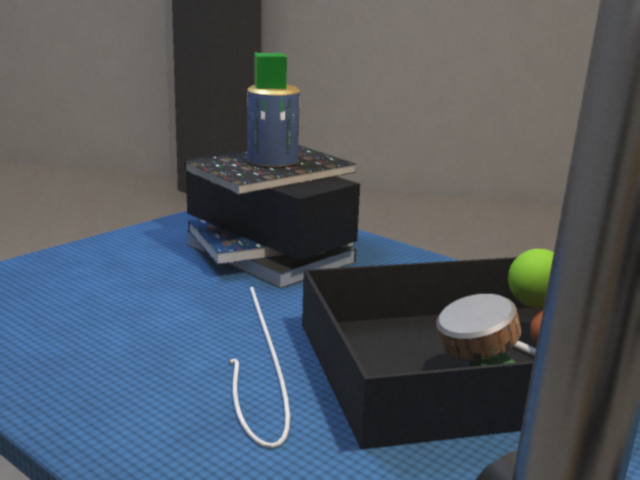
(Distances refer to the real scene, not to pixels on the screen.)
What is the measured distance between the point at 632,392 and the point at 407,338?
560 millimetres

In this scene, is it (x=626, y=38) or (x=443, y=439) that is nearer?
(x=626, y=38)

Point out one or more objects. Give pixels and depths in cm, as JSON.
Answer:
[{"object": "book", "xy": [260, 178], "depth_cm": 105.2}, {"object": "box", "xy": [281, 212], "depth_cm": 105.2}]

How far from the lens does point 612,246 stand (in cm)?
34.5

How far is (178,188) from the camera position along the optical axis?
3.843 m

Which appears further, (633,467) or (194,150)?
(194,150)

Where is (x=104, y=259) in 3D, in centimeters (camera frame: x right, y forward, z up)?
(-31.7, 113.7, -2.9)

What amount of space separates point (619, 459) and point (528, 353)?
0.520 meters

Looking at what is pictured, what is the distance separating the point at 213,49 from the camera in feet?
11.360

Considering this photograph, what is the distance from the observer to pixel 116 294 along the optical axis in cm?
102.3

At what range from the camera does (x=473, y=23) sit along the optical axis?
11.913 ft

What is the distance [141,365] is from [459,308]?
35.4 cm

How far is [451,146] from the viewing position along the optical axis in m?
3.842

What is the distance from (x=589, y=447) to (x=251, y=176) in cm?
74.3

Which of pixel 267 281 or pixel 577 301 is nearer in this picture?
pixel 577 301

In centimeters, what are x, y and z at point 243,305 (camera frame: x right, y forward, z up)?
(-10.0, 100.4, -8.5)

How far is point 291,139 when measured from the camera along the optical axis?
1096mm

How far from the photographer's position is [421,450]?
72.1 centimetres
